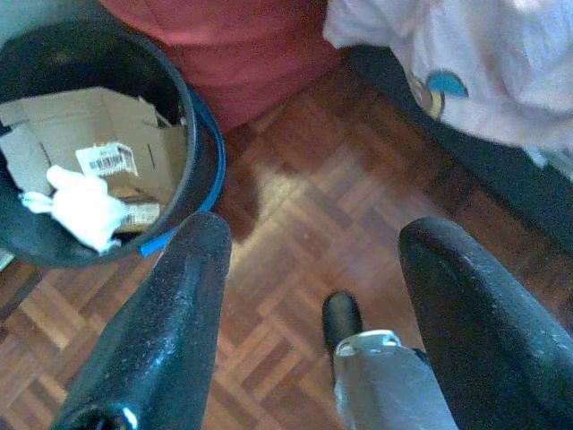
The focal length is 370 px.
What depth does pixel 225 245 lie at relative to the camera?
0.094 metres

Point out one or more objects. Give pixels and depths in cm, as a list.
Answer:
- black bin (202, 152): 47.7 cm

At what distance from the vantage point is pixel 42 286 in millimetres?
712

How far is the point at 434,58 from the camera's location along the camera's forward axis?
0.388 m

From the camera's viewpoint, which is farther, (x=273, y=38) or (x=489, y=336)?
(x=273, y=38)

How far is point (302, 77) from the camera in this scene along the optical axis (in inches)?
25.26

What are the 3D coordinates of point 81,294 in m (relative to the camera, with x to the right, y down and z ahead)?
(-0.407, 0.153, 0.705)

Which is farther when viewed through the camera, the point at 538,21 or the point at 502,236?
the point at 502,236

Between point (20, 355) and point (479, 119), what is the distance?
888mm

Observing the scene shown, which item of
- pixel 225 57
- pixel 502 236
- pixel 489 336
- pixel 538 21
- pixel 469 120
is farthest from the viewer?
pixel 502 236

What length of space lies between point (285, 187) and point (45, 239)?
389mm

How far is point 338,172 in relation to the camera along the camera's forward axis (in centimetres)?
68.2

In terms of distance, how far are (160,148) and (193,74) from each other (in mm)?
113

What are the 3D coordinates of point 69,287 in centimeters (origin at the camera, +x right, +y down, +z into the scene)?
(-43.4, 14.0, 70.8)

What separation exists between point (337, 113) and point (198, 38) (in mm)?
319

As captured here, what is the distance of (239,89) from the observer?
569 millimetres

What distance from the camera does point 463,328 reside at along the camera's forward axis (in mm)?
70

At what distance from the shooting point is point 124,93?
0.520 meters
